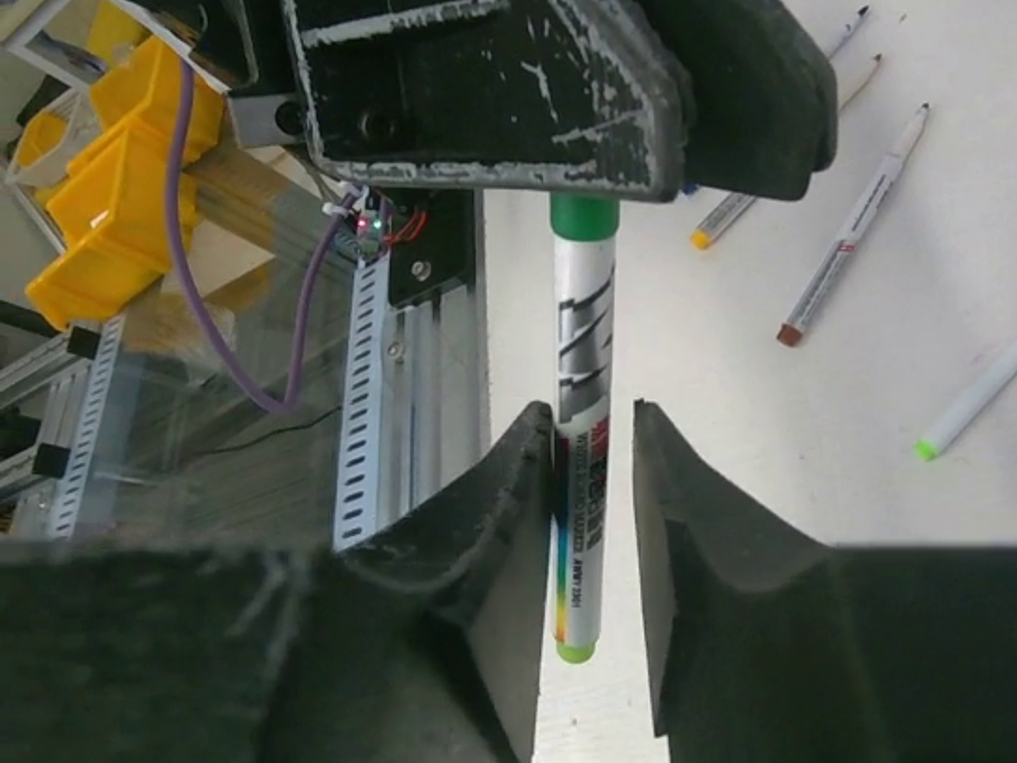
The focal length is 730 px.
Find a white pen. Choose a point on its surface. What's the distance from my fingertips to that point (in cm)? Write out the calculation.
Where the fingertips would meet: pixel (595, 416), depth ~ 14.9 cm
White pen: pixel (871, 201), depth ~ 33.2 cm
Ahead = object depth - fingertip depth = 33.2 - 14.9 = 18.3 cm
Right of the fingertips ~ 12.5 cm
Down from the fingertips ~ -7.6 cm
Total distance = sqrt(ahead**2 + right**2 + down**2) = sqrt(18.3**2 + 12.5**2 + (-7.6)**2) = 23.4 cm
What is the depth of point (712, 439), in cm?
33.8
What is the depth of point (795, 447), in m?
0.32
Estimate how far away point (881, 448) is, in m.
0.30
